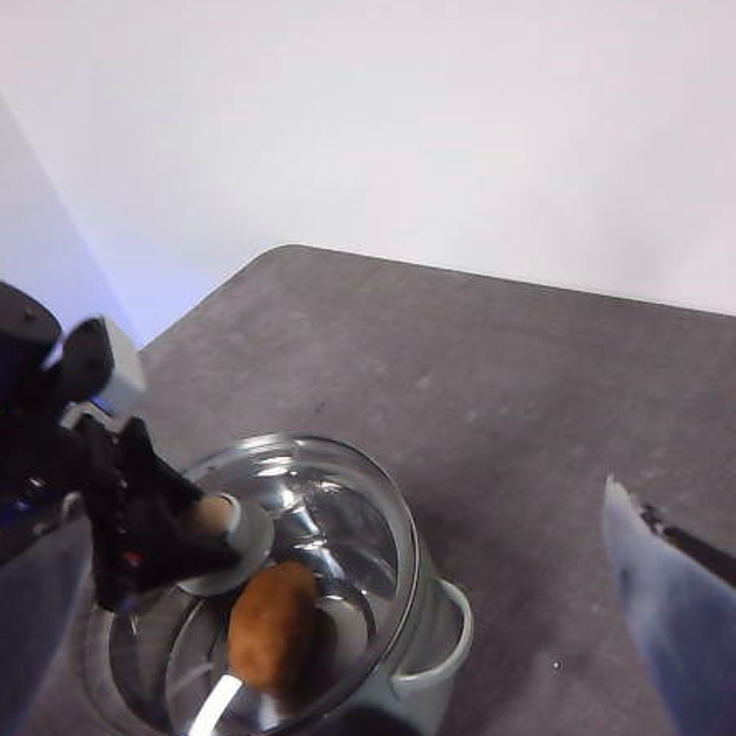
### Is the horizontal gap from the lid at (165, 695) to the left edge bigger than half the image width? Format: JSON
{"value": "no"}

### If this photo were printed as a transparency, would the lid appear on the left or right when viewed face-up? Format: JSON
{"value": "left"}

